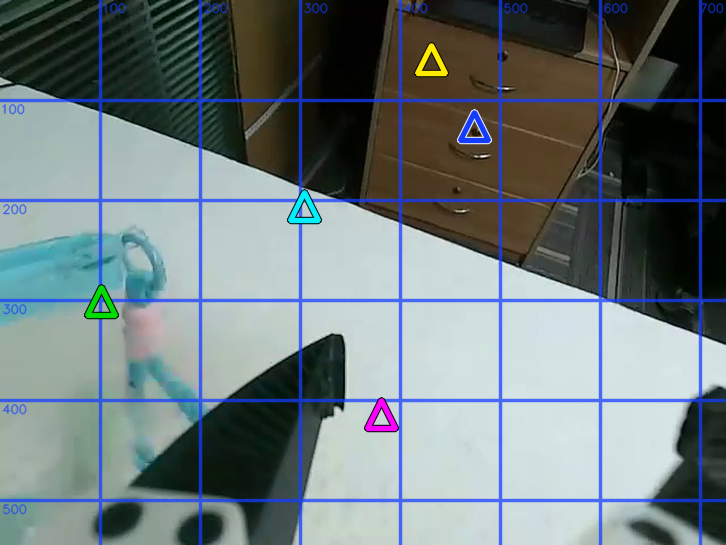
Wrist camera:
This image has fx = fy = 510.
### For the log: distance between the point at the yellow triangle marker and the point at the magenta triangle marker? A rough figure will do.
about 38 in

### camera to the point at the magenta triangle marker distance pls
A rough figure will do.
about 16 in

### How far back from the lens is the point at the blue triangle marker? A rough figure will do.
about 50 in

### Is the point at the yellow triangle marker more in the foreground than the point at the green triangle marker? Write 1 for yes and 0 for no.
0

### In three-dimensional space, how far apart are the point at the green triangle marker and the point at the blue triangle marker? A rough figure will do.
about 41 in

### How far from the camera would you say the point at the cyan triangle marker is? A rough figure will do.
about 21 in

